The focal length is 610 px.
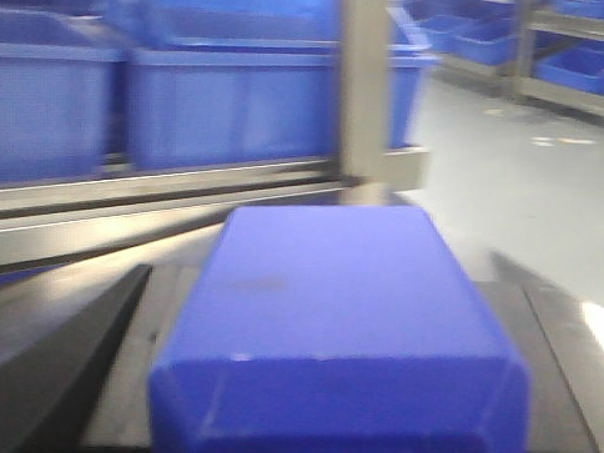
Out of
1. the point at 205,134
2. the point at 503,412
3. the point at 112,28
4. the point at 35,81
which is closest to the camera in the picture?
the point at 503,412

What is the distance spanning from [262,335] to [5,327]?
23.12 inches

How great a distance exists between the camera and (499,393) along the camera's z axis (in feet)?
0.22

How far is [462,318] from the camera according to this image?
77mm

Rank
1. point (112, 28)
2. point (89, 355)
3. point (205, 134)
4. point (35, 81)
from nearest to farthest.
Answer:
1. point (89, 355)
2. point (35, 81)
3. point (205, 134)
4. point (112, 28)

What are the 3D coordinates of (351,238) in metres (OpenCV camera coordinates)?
(0.008, 0.002, 0.101)

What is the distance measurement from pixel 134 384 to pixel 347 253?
36 millimetres

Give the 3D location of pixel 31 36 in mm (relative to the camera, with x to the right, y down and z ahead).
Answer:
(-387, -273, 884)

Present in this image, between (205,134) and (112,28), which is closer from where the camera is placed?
(205,134)

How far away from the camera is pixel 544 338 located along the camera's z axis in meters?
0.10

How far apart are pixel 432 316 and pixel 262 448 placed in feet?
0.09

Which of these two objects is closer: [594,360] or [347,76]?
[594,360]

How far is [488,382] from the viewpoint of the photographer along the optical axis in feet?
0.22

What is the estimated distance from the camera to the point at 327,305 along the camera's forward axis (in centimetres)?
8.2

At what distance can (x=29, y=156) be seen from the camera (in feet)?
2.38

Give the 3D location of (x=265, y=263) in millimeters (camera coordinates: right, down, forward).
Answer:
(-5, 6, 93)

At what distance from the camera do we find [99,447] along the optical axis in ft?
0.25

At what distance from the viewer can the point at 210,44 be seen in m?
0.76

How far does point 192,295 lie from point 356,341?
0.080 ft

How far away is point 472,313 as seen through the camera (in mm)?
78

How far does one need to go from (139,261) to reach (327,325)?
2.113 ft

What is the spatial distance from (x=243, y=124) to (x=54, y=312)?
0.35 metres

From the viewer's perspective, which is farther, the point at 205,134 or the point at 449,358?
the point at 205,134
